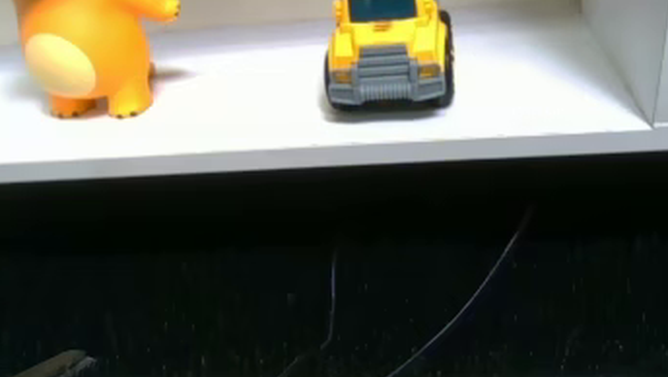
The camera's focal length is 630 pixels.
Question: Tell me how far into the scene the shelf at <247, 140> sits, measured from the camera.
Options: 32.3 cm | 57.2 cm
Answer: 32.3 cm

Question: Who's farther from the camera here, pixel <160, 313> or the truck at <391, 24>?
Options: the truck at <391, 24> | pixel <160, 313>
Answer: pixel <160, 313>

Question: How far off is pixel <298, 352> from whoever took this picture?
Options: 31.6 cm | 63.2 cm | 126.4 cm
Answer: 31.6 cm

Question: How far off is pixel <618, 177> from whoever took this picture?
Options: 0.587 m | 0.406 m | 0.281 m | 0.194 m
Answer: 0.406 m

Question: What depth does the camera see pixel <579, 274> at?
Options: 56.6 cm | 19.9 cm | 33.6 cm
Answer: 33.6 cm

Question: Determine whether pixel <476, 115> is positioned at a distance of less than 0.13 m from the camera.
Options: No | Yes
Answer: No

